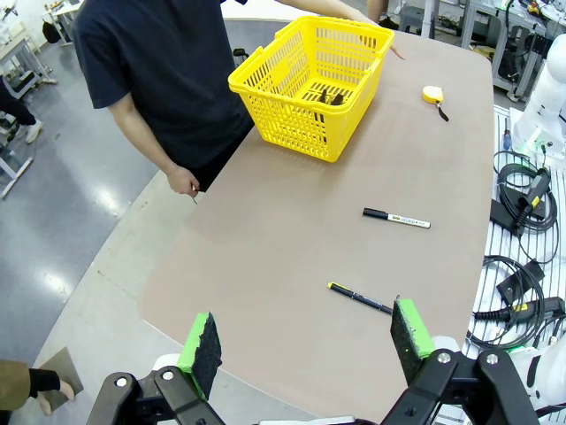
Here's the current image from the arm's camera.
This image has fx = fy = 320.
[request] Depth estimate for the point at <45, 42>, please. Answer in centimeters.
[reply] 407
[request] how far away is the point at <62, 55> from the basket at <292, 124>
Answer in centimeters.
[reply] 514
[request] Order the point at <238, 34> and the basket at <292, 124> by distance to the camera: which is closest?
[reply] basket at <292, 124>
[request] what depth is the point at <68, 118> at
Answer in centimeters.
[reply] 259
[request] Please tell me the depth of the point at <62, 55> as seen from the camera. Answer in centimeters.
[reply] 368
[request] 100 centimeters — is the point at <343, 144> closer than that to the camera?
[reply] yes
